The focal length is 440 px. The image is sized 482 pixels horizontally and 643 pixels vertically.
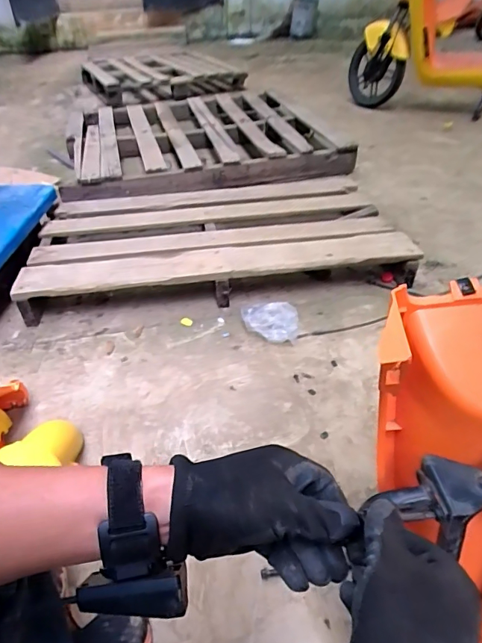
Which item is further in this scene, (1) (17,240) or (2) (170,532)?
(1) (17,240)

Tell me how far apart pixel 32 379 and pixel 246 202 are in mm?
924

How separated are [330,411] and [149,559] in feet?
2.382

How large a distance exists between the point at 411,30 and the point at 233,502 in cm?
284.7

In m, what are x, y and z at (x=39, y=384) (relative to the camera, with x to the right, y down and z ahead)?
(-0.480, 0.151, 1.009)

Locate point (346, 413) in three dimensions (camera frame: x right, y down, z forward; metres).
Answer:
(0.228, 0.200, 0.946)

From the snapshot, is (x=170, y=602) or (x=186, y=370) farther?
(x=186, y=370)

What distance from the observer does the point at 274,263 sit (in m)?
1.196

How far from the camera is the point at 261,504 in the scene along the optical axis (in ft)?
0.863

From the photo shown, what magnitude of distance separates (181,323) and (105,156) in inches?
44.68

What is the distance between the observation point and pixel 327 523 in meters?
0.280

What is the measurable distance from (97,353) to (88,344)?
1.74 inches

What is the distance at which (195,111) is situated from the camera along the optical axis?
98.32 inches

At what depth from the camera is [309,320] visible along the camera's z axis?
1208mm

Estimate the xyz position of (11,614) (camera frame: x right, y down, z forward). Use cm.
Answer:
(-18.5, 23.7, 32.6)

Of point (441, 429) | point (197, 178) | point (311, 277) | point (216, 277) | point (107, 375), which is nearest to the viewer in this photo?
point (441, 429)

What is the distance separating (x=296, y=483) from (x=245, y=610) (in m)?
0.462

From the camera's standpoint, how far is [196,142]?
7.173ft

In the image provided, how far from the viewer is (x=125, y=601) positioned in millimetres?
267

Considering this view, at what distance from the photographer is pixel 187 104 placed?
266.4 centimetres

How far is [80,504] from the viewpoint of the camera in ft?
0.814

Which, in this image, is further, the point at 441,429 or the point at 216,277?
the point at 216,277

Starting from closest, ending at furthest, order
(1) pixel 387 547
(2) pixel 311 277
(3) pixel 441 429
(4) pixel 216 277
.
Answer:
(1) pixel 387 547 → (3) pixel 441 429 → (4) pixel 216 277 → (2) pixel 311 277
